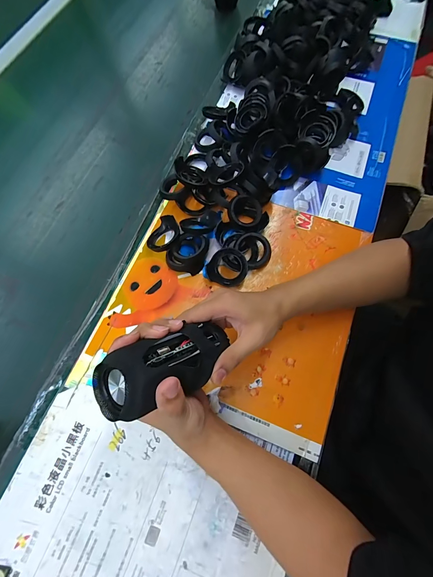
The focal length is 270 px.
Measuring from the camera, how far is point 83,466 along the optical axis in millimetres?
372

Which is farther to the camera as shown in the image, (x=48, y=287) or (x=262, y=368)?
(x=48, y=287)

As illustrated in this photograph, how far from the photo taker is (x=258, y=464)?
1.055 ft

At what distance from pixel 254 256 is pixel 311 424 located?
0.886 ft

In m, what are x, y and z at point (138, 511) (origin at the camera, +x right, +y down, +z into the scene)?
(-0.101, 0.289, 0.355)

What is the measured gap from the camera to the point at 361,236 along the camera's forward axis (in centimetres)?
48.7

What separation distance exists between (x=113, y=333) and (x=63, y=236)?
21.1 cm

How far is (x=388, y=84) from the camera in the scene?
60.1cm

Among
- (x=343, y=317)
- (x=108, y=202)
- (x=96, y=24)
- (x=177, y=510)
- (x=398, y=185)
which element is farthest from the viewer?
(x=96, y=24)

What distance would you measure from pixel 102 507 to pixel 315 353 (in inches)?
14.12

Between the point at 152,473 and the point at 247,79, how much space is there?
28.74 inches

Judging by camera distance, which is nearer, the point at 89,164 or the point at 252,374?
the point at 252,374

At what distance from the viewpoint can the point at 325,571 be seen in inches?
11.22

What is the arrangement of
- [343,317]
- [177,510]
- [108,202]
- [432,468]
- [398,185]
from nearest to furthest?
[432,468], [177,510], [343,317], [108,202], [398,185]

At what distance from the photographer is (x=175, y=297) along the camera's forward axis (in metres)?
0.450

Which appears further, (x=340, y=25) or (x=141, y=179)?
(x=340, y=25)

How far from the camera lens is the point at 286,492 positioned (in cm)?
31.0

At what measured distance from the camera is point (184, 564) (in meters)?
0.337

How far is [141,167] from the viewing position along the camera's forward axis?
0.562 m

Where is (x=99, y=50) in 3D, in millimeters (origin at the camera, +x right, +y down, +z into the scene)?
(-366, -745, 858)

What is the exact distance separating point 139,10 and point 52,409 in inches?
42.63

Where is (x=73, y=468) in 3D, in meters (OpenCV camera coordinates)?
(-0.194, 0.245, 0.372)

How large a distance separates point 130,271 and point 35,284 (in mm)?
168
